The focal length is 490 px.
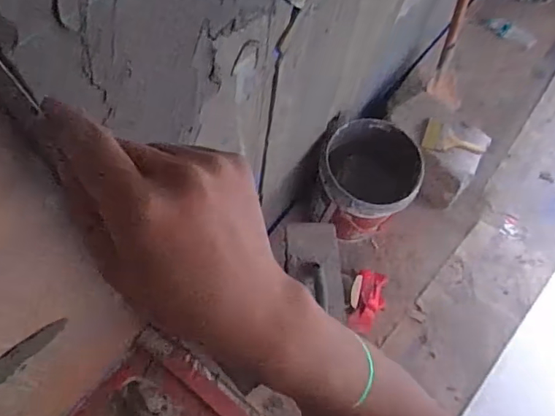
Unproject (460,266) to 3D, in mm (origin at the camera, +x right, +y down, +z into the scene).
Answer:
(643, 209, 1783)

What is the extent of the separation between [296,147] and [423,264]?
0.665m

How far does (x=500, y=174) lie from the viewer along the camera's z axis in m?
1.907

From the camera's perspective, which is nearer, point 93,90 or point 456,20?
point 93,90

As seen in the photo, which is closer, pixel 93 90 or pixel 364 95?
pixel 93 90

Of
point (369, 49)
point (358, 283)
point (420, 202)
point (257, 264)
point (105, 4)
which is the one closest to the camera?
point (257, 264)

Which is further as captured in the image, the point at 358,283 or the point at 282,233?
the point at 358,283

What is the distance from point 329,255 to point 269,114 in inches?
18.12

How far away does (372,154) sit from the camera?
1630 mm

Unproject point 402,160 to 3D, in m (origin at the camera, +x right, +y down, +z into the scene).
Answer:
(0.385, -0.147, 1.555)

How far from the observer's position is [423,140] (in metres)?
1.734

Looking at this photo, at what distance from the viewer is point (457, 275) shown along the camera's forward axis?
176.2cm

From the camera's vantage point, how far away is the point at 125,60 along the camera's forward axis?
21.12 inches

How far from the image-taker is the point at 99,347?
1.538 meters

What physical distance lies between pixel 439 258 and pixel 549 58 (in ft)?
3.821

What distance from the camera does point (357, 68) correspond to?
56.06 inches

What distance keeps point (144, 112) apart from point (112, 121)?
2.18 inches

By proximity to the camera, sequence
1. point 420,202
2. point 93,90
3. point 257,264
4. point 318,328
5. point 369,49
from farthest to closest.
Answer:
1. point 420,202
2. point 369,49
3. point 93,90
4. point 318,328
5. point 257,264

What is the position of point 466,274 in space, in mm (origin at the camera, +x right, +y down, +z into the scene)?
(654, 234, 1757)

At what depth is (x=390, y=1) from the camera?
1.265m

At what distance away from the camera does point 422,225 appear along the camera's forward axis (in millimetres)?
1813

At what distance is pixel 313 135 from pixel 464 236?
0.719 m

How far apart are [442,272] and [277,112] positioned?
1010 mm
